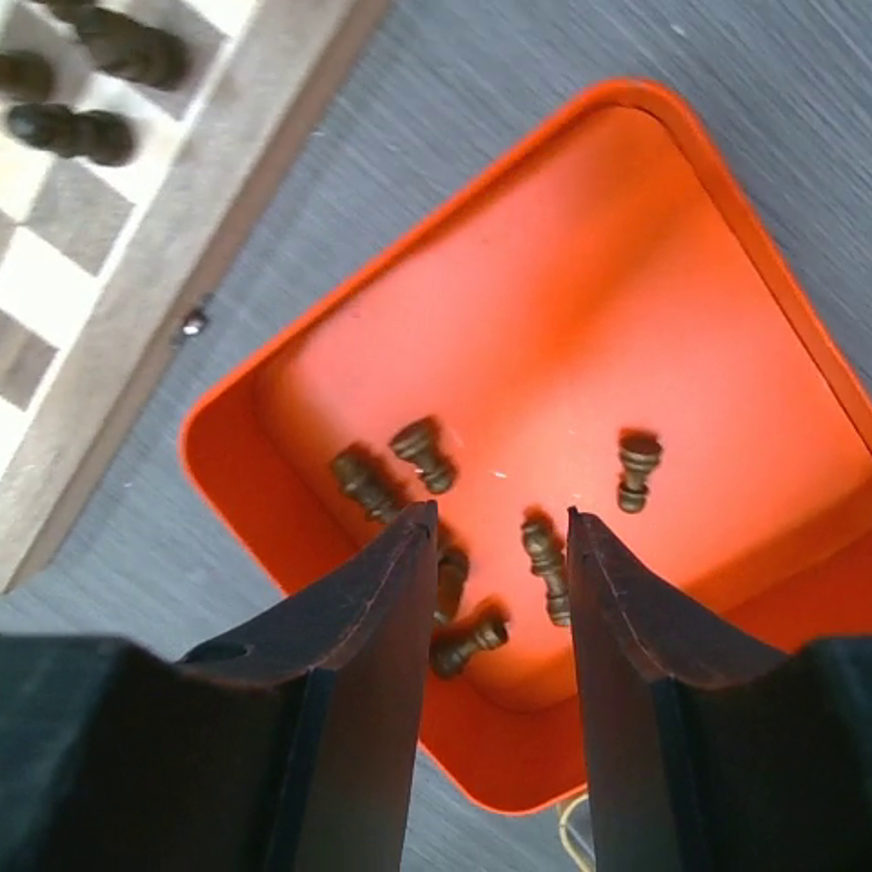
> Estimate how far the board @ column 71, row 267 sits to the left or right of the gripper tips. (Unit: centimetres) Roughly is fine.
left 15 centimetres
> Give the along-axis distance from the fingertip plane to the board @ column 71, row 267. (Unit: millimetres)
115 millimetres
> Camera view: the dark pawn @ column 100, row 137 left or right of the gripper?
left
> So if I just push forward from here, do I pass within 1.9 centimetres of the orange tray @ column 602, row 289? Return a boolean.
false
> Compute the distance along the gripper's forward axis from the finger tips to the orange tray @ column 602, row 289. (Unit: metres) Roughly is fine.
0.12 metres
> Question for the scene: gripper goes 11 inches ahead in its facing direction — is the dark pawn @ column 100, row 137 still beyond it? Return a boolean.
false
